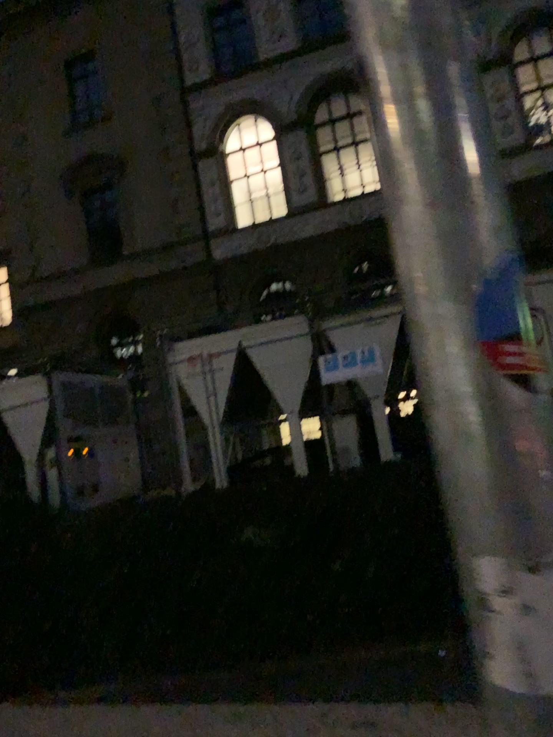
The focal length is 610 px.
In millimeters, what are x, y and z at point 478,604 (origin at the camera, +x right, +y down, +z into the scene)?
(118, 142, 358)

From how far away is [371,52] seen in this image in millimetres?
405

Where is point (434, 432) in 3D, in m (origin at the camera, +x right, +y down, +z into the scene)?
(0.10, 0.04, 0.38)

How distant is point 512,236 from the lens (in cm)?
37

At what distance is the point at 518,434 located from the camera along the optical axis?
0.34 m

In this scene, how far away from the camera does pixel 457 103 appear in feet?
1.24

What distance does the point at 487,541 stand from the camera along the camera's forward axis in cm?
35

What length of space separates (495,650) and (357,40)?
0.41 meters

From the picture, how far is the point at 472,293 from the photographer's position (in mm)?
358

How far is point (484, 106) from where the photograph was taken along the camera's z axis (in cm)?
38

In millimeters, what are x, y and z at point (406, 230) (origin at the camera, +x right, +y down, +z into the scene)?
(81, -81, 382)

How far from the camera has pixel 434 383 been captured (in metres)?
0.38

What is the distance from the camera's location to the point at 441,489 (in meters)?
0.39

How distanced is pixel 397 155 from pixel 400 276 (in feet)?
0.25
